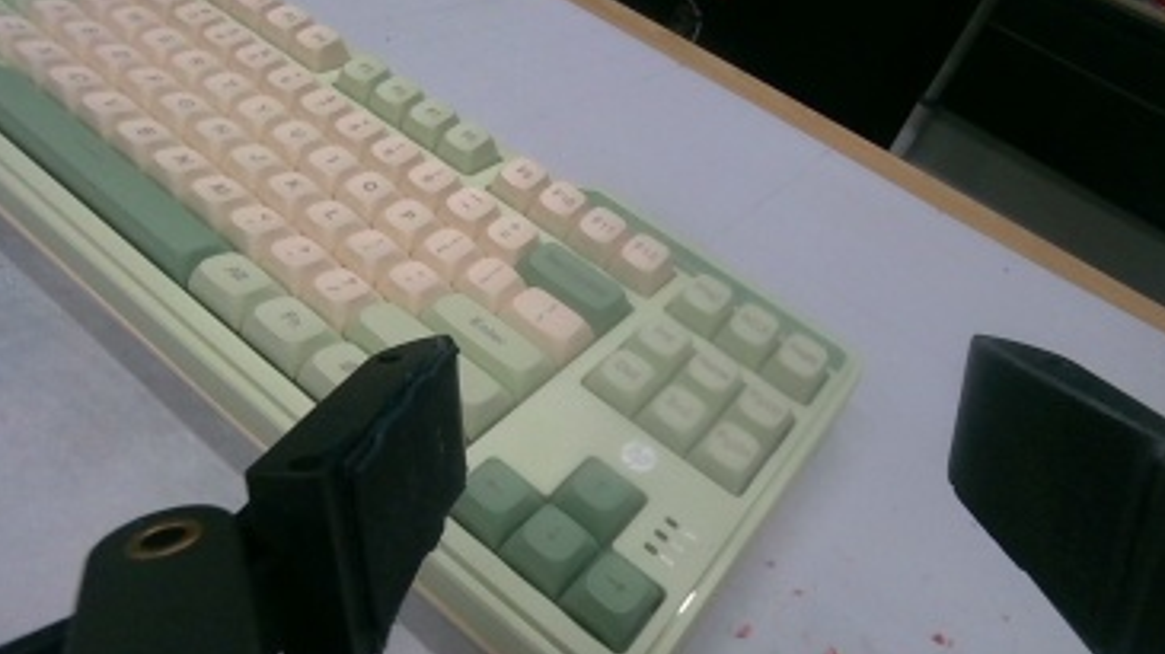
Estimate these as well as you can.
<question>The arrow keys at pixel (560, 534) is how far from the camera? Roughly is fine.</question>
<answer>0.17 m.</answer>
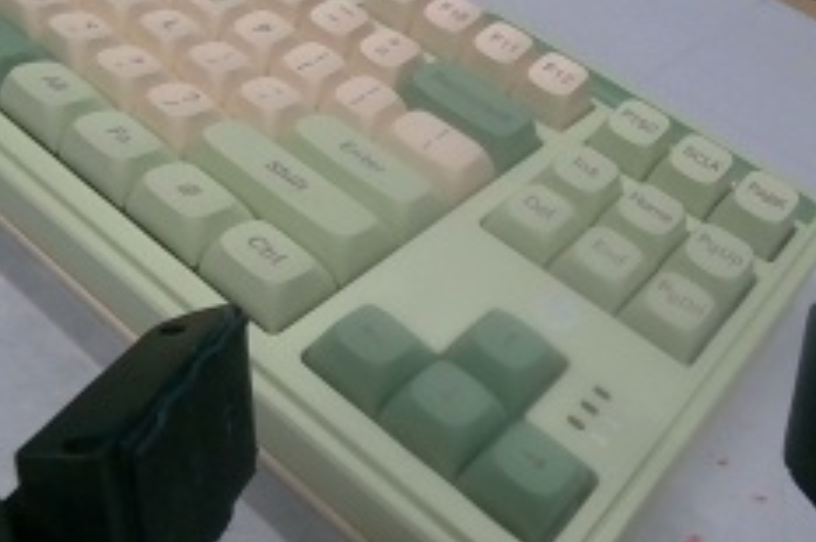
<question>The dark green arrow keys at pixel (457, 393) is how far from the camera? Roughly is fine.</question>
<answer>0.14 m.</answer>
